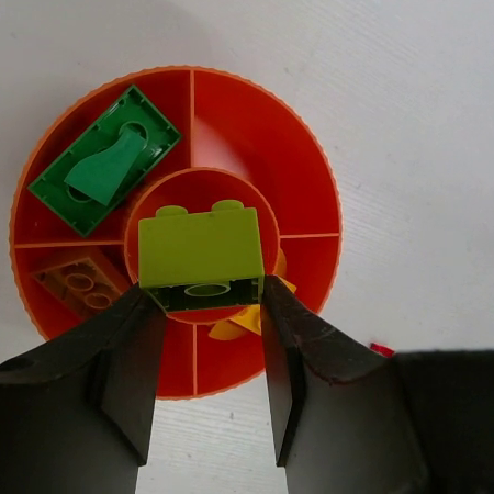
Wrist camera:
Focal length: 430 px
If the photo is revealed on screen with a downward wipe, which of the dark green brick at x=157, y=132 or the lime brick at x=201, y=247 shows up first?
The dark green brick
Lowering the maximum range of a depth filter until one of the lime brick at x=201, y=247 or the dark green brick at x=157, y=132 is dropped, which goes first?
The dark green brick
Which way, right or left, should the view swing so the shot moves off the lime brick at x=201, y=247 and onto the translucent brown brick at x=83, y=285?
Left
If a pointer moved straight across the picture from left to right, would it pass the lime brick at x=201, y=247 before the translucent brown brick at x=83, y=285?
No
